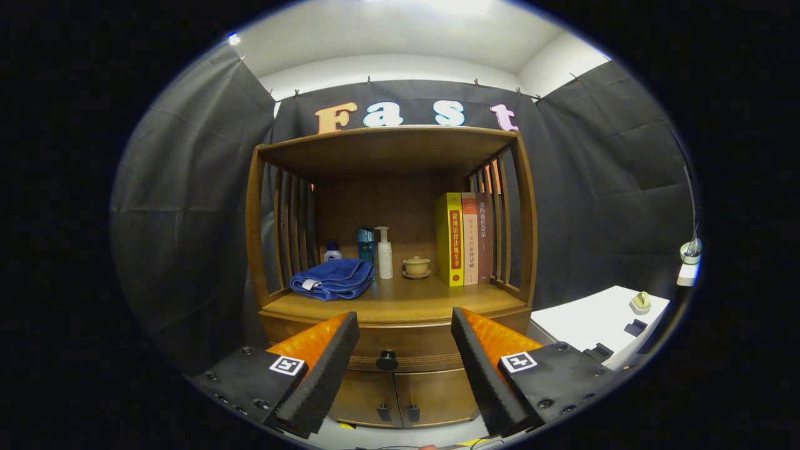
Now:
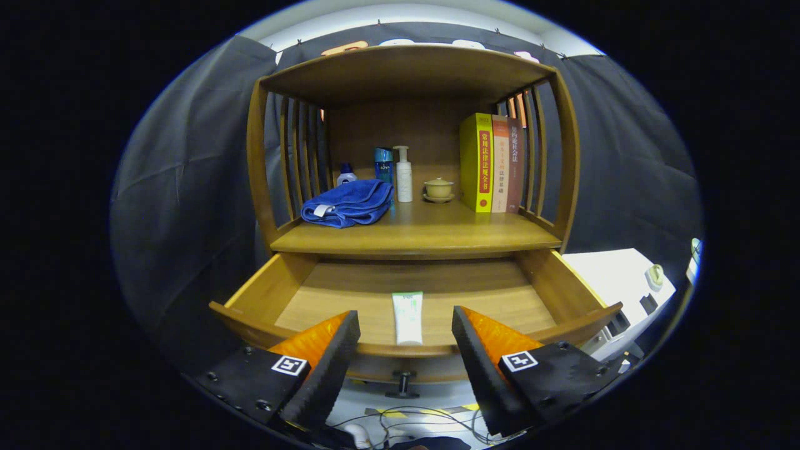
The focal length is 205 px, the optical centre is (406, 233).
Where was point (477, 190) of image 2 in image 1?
[449, 267]
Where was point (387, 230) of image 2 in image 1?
[368, 304]
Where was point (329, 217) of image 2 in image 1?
[315, 291]
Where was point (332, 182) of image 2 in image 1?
[319, 257]
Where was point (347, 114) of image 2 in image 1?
[335, 191]
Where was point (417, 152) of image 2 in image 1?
[397, 231]
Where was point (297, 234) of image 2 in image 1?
[286, 301]
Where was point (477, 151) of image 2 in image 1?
[448, 231]
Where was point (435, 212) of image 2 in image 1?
[414, 287]
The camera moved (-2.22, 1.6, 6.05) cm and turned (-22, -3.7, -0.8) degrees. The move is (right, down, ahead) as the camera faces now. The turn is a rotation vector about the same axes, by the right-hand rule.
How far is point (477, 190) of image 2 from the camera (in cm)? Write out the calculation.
Same point in image 1: (449, 267)
Lens distortion: too large to triangulate
Depth by eye ≈ 49.1 cm
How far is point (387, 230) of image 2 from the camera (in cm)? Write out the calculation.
Same point in image 1: (368, 304)
Lens distortion: too large to triangulate
Depth by eye ≈ 41.7 cm
